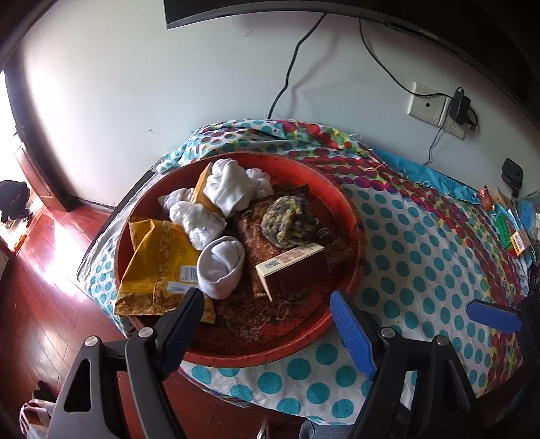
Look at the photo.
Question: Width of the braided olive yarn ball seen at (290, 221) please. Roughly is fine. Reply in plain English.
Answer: Close to 5cm.

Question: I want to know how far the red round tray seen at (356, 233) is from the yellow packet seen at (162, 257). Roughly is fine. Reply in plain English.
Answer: approx 23cm

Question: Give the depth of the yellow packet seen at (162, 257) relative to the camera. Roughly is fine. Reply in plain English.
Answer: The camera is 21cm from the yellow packet seen at (162, 257).

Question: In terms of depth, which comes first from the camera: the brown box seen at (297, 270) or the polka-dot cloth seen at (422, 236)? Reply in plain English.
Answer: The brown box, by the look of it.

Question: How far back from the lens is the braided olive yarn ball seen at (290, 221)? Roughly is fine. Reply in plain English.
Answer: Maybe 18cm.

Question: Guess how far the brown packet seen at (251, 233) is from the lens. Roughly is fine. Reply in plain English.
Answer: I'd say 23cm.

